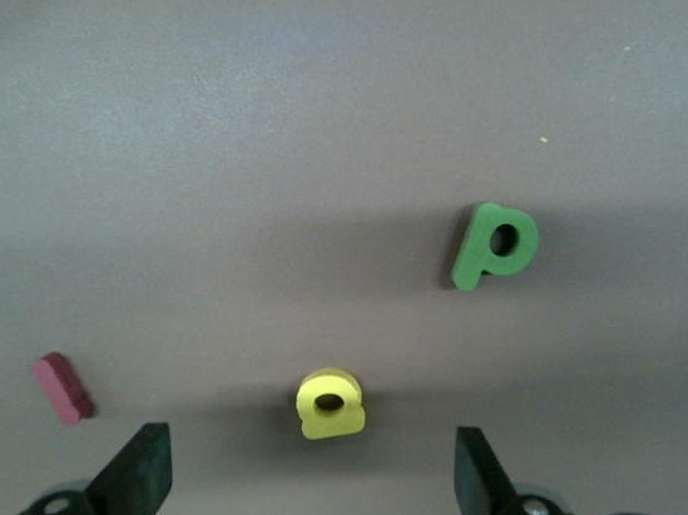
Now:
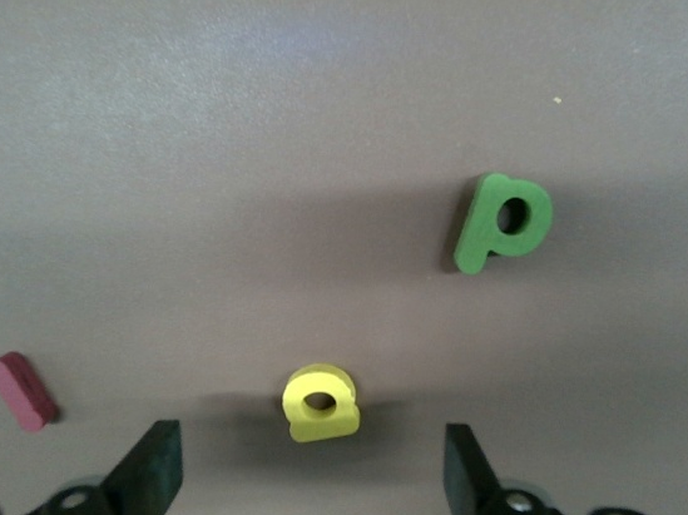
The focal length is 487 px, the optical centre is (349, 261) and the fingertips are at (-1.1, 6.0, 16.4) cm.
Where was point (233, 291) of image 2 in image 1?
[255, 301]
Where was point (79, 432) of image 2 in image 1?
[111, 426]
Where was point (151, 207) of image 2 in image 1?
[184, 225]
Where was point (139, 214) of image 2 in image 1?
[173, 232]
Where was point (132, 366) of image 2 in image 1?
[161, 367]
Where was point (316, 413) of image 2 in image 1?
[326, 413]
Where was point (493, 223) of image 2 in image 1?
[486, 246]
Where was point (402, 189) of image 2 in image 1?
[407, 215]
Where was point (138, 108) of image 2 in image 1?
[177, 139]
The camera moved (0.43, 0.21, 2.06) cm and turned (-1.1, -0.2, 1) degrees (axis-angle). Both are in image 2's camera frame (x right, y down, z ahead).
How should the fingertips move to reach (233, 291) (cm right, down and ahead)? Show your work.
In image 1: (255, 301)
Lens distortion: small
Without the rotation = (255, 301) rotated by (1.1, 0.2, -1) degrees = (258, 293)
Shift in x = 258 - 233 = 25 px
Pixels from centre = 258 - 349 = -91 px
Depth = (focal length × move right - pixels from centre × move ahead) / shift = (487 × 0.43 - (-91) × 2.06) / 25 = (209.41 - (-187.46)) / 25 = 396.87 / 25 = 15.9 cm
Right of the camera = (x - centre x) × depth / focal length = (233 - 349) × 15.9 / 487 = -3.8 cm
Down from the camera = (y - centre y) × depth / focal length = (291 - 261) × 15.9 / 487 = 1.0 cm
From the fingertips = (right, down, depth) - fingertips = (-3.8, 1.0, 15.9) - (-1.1, 6.0, 16.4) = (-2.7, -5.0, -0.5) cm
Would closing now pinch that exact spot? no
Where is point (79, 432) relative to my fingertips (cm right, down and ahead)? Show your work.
In image 1: (111, 426)
Lens distortion: small
Without the rotation = (111, 426) rotated by (1.1, 0.2, -1) degrees = (117, 419)
Shift in x = 117 - 79 = 38 px
Pixels from centre = 117 - 349 = -232 px
Depth = (focal length × move right - pixels from centre × move ahead) / shift = (487 × 0.43 - (-232) × 2.06) / 38 = (209.41 - (-477.92)) / 38 = 687.33 / 38 = 18.1 cm
Right of the camera ≈ -10.1 cm
Down from the camera ≈ 6.5 cm
From the fingertips = (right, down, depth) - fingertips = (-10.1, 6.5, 18.1) - (-1.1, 6.0, 16.4) = (-9.0, 0.5, 1.7) cm
Would closing now pinch that exact spot? no
